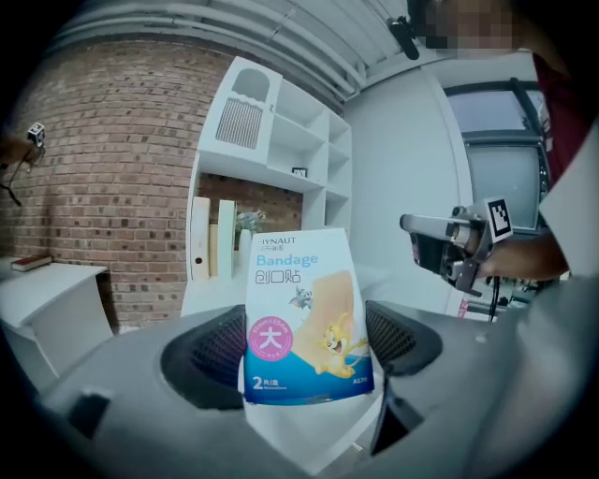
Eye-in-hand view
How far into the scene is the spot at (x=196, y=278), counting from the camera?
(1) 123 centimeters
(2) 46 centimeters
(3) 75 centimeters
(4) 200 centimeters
(2) 46 centimeters
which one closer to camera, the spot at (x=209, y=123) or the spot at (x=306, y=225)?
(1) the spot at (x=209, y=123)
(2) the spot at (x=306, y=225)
(1) the spot at (x=209, y=123)
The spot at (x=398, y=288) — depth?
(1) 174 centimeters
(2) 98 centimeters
(2) 98 centimeters
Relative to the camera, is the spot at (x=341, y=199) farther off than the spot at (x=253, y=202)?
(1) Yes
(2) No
(1) Yes
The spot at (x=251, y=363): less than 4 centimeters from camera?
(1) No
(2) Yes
(1) No
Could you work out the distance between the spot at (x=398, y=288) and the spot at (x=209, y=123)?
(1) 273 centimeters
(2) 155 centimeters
(2) 155 centimeters
